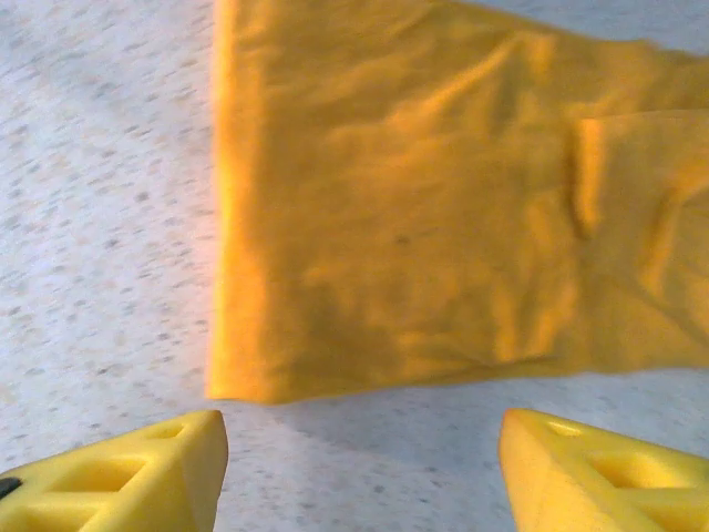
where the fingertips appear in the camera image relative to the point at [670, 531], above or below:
above
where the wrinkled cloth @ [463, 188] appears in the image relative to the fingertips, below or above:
above
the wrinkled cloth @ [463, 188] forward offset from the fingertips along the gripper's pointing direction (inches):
6.6
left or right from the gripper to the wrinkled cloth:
right
